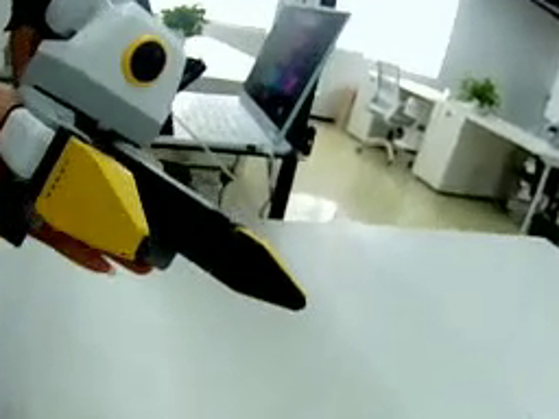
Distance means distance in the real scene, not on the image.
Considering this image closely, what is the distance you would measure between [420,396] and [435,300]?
22.3cm

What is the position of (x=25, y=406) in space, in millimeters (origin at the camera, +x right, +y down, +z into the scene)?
(-205, 157, 309)

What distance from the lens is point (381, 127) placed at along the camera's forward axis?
449.0cm

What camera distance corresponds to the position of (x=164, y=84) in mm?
238

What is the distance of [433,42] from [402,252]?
16.117ft

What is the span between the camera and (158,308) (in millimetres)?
474

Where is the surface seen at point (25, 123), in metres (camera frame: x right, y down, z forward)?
(-0.101, -0.036, 0.163)

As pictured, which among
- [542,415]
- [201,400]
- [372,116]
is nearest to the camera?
[201,400]

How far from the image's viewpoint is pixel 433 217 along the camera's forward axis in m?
3.32

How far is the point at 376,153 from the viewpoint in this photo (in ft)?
14.93

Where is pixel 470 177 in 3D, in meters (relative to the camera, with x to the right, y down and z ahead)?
(1.723, -0.304, 3.934)

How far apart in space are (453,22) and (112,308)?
550.1 cm

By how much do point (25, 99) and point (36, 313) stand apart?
0.981 ft

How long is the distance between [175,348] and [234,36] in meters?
4.32

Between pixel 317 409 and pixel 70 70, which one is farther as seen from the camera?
pixel 317 409

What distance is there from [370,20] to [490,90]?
153.1 cm

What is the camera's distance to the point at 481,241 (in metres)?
0.93

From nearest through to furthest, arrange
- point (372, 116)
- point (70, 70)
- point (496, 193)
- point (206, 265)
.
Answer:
point (70, 70) < point (206, 265) < point (496, 193) < point (372, 116)

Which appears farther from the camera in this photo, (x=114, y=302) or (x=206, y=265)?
(x=114, y=302)

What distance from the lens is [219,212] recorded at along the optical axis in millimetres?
235

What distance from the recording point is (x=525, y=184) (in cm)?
403.5

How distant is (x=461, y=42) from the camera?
5.04 meters

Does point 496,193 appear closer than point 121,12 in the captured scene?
No
